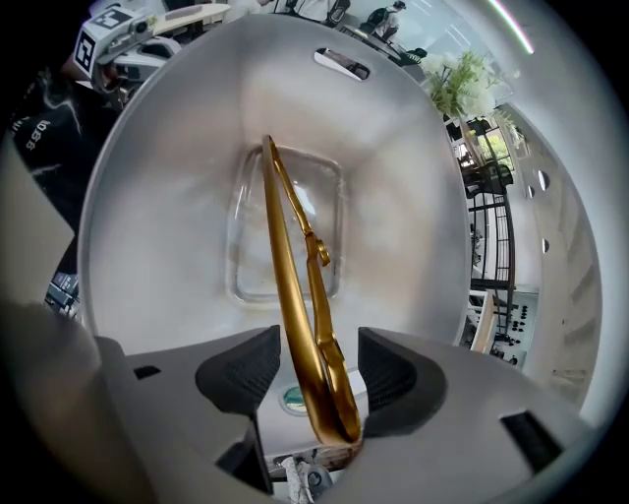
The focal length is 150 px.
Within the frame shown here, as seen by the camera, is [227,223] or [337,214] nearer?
[227,223]

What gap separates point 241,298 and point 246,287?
0.021 m

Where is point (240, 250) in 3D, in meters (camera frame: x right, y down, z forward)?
(-0.131, -0.004, 0.239)

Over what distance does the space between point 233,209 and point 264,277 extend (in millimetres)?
134

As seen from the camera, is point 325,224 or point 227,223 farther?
point 325,224

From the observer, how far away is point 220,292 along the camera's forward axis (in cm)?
22.4

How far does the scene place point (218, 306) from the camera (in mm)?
222

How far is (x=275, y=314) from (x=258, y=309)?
0.031m

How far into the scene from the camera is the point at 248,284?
0.790 ft

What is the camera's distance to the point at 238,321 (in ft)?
0.761

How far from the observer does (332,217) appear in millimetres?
311

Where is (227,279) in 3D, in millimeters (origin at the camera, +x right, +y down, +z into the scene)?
(-152, 45, 230)

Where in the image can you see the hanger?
(290, 257)

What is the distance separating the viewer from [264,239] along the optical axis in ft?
0.835

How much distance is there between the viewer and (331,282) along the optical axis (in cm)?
30.0

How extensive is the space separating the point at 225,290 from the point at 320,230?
212 millimetres

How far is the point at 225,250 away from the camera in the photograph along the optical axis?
0.761ft
